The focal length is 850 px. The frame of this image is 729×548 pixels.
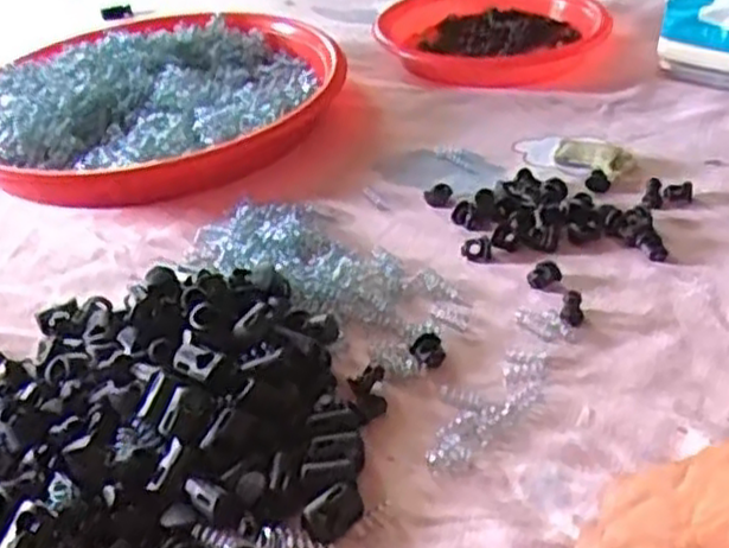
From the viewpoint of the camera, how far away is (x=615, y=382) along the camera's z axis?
334 millimetres

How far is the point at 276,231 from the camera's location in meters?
0.42

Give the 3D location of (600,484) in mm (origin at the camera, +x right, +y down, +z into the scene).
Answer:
(81, 72, 293)

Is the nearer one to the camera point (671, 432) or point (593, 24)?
point (671, 432)

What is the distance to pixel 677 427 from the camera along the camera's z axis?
30.9 centimetres

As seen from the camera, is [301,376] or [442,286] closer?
[301,376]

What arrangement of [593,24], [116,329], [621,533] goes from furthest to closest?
[593,24] > [116,329] > [621,533]

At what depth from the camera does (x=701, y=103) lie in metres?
0.55

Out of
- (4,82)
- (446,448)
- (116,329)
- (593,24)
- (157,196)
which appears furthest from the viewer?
(593,24)

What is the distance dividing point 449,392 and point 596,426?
0.06 m

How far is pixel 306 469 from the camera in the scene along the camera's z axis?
293 millimetres

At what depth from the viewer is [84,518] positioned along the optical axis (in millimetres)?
284

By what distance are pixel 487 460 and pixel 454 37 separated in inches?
17.21

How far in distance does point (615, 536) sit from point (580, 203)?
239 mm

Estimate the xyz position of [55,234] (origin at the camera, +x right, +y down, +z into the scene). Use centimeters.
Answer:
(-16.8, -2.2, 45.9)

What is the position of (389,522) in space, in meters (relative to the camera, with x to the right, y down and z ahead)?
(0.008, 0.083, 0.286)

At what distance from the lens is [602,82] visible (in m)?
0.58

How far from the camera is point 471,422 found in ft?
1.04

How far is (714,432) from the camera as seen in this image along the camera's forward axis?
12.14 inches

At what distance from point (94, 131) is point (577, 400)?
0.34m

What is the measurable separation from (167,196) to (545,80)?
0.913 ft

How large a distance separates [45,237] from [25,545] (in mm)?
233
